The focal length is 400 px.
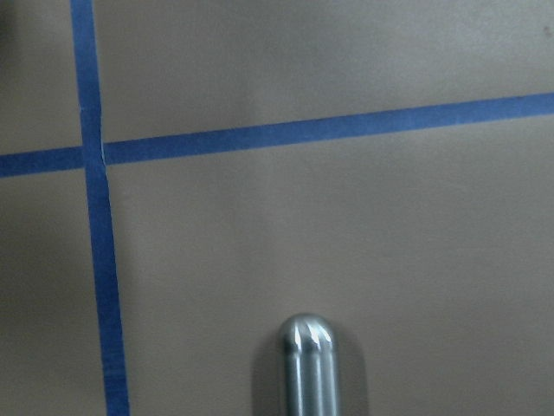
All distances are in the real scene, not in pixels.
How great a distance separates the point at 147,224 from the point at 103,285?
32mm

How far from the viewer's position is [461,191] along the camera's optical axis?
175 mm

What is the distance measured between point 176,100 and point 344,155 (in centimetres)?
7.8

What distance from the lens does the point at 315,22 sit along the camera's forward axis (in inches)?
7.06

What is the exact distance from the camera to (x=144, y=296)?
0.17 m

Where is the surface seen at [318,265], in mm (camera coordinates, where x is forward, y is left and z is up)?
(173, -17, -24)

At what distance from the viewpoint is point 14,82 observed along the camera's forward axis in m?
0.18

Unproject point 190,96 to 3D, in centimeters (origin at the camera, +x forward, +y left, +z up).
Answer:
(17.8, 3.9, 5.0)

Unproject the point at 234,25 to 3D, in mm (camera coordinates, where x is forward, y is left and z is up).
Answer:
(179, 19, 82)

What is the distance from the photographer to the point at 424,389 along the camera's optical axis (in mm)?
170

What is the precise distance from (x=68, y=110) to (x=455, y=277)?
0.602 ft

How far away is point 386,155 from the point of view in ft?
0.58

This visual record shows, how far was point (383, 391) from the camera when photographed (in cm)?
17.0

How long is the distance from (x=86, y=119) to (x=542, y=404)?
23.1 centimetres

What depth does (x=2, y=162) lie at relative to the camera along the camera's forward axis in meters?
0.18

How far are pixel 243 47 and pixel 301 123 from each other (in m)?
0.04

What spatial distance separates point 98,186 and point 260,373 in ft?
0.35

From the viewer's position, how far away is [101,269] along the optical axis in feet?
0.57
